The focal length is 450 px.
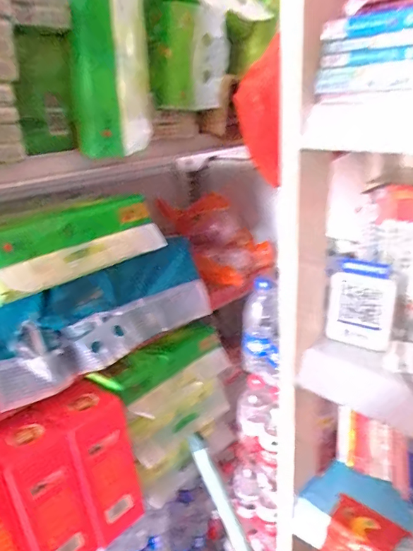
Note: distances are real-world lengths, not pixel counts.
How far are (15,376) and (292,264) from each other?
428 mm

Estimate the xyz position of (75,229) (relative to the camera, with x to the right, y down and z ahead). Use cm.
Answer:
(-18.7, -6.5, 64.5)

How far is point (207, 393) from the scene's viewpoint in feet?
3.055

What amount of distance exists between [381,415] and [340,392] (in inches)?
2.54

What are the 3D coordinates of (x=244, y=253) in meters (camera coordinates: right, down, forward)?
(0.092, -0.051, 1.087)

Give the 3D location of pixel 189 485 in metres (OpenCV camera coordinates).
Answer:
(-0.043, 0.531, 1.106)

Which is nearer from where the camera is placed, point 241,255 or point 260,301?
point 260,301

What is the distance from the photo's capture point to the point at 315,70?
1.822 feet

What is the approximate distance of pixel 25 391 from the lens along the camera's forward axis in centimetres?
64.6

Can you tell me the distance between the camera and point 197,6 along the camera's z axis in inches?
28.28

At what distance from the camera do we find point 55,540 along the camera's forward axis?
686 millimetres

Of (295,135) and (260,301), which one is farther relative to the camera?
(260,301)

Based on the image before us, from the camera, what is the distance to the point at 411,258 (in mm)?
669

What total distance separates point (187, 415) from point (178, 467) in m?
0.109

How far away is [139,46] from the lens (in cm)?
64.8

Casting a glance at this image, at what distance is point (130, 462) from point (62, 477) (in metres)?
0.132

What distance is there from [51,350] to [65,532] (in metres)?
0.302

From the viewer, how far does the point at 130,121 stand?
0.639m

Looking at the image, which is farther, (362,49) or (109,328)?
(109,328)

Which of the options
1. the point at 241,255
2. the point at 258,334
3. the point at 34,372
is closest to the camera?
the point at 34,372

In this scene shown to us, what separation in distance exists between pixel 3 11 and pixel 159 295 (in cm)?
45.1

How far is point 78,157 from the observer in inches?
26.78

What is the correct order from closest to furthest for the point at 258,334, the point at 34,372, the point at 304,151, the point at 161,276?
the point at 304,151, the point at 34,372, the point at 161,276, the point at 258,334
